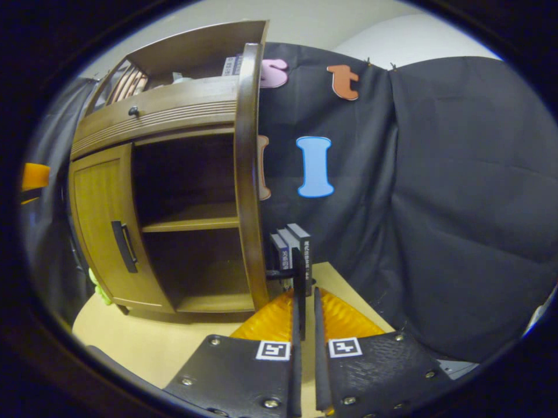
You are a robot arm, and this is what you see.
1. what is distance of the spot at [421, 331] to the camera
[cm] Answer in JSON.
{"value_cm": 46.1}
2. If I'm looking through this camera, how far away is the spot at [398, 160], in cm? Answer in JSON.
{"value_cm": 69.6}
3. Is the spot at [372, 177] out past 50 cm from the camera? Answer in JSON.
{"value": true}
